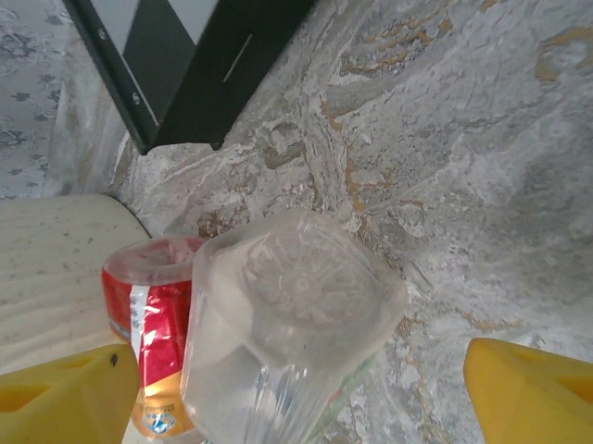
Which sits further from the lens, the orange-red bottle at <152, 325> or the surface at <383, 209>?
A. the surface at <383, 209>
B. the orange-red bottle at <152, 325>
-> B.
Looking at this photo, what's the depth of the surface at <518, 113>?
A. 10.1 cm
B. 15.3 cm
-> A.
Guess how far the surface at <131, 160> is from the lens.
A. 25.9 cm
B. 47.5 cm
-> A.
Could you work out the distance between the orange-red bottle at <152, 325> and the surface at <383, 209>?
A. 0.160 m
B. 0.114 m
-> B.
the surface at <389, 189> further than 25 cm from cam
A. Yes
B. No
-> B.
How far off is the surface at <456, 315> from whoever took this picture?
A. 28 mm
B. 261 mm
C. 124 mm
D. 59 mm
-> C.
